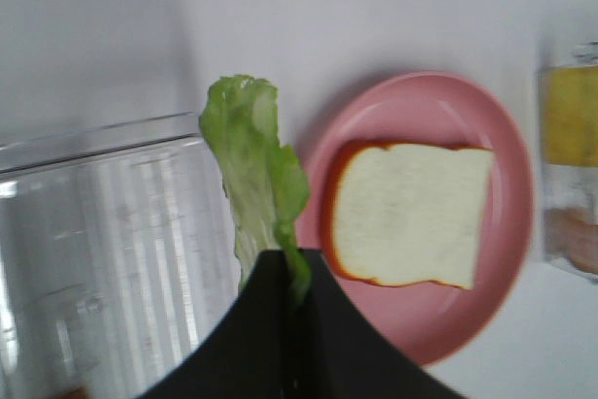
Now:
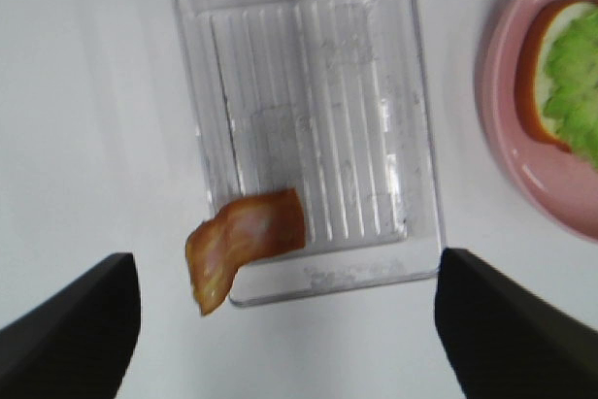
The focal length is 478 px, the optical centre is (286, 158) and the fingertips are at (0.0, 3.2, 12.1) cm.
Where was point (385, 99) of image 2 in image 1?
[191, 260]
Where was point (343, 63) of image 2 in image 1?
[141, 229]
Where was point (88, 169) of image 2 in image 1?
out of view
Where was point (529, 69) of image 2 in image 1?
[328, 213]
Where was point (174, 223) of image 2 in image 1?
out of view
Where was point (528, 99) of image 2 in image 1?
[329, 244]
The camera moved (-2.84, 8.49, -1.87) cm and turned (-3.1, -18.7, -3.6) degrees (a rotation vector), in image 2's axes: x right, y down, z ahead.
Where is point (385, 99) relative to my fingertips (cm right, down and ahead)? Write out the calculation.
Match in image 1: (191, 260)
Lens distortion: small
Corrected for the turn = (191, 260) rotated by (3.1, 18.7, 3.6) degrees = (343, 231)
Parallax in y = 231 − 99 = 132 px
Pixels from centre = 231 − 158 = 73 px
Depth = (focal length × move down − pixels from centre × move ahead) ÷ parallax = (478 × 8.49 − 73 × (-1.87)) ÷ 132 = (4058.22 − (-136.51)) ÷ 132 = 4194.73 ÷ 132 = 31.8 cm
Right of the camera = (x − centre x) × depth ÷ focal length = (385 − 286) × 31.8 ÷ 478 = 6.6 cm
Down from the camera = (y − centre y) × depth ÷ focal length = (99 − 158) × 31.8 ÷ 478 = -3.9 cm
Offset = (right, down, depth) − fingertips = (6.6, -3.9, 31.8) − (0.0, 3.2, 12.1) = (6.6, -7.1, 19.7) cm
Between the fingers? no
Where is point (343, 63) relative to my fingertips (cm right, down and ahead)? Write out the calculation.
Match in image 1: (141, 229)
Lens distortion: small
Corrected for the turn = (141, 229) rotated by (3.1, 18.7, 3.6) degrees = (298, 196)
Parallax in y = 196 − 63 = 133 px
Pixels from centre = 196 − 158 = 38 px
Depth = (focal length × move down − pixels from centre × move ahead) ÷ parallax = (478 × 8.49 − 38 × (-1.87)) ÷ 133 = (4058.22 − (-71.06)) ÷ 133 = 4129.28 ÷ 133 = 31.0 cm
Right of the camera = (x − centre x) × depth ÷ focal length = (343 − 286) × 31.0 ÷ 478 = 3.7 cm
Down from the camera = (y − centre y) × depth ÷ focal length = (63 − 158) × 31.0 ÷ 478 = -6.2 cm
Offset = (right, down, depth) − fingertips = (3.7, -6.2, 31.0) − (0.0, 3.2, 12.1) = (3.7, -9.4, 18.9) cm
Between the fingers? no
